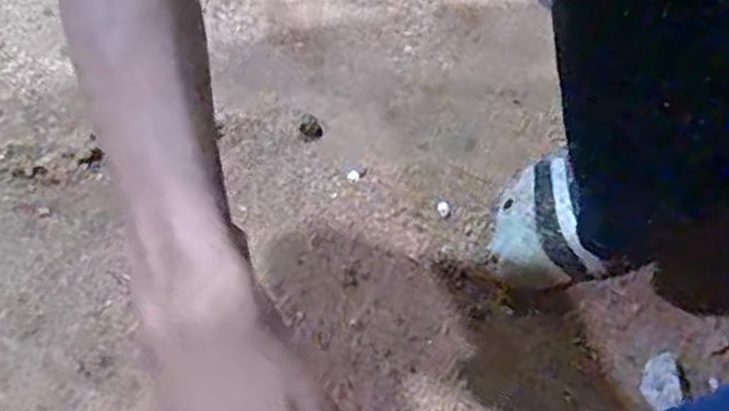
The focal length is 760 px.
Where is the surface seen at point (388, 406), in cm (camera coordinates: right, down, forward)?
(1.6, 13.0, 49.2)

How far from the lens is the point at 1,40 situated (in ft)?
2.190

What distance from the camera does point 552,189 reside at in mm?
546

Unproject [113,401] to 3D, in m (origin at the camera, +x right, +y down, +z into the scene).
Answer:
(-0.166, 0.130, 0.495)

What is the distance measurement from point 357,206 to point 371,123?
7.8 centimetres

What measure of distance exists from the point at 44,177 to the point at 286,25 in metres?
0.239

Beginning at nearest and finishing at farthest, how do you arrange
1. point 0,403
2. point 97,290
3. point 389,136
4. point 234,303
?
1. point 234,303
2. point 0,403
3. point 97,290
4. point 389,136

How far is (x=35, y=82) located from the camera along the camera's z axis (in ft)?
2.105

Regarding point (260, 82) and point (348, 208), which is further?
point (260, 82)

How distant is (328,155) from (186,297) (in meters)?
0.337

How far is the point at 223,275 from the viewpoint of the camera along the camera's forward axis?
0.271 m

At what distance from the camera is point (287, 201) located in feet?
1.883

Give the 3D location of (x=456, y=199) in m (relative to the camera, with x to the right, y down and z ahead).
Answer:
(0.069, -0.005, 0.573)

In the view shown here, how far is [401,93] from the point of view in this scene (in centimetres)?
62.6

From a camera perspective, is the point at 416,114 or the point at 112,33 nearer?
the point at 112,33

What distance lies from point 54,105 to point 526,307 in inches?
16.28

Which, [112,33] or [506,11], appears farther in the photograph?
[506,11]

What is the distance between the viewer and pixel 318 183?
1.913 ft

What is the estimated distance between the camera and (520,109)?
61.5 centimetres

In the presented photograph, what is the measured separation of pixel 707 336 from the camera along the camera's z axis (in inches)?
20.02

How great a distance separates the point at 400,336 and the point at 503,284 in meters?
0.080

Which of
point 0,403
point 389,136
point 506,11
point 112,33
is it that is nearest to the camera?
point 112,33

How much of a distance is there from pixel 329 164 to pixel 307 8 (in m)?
0.168
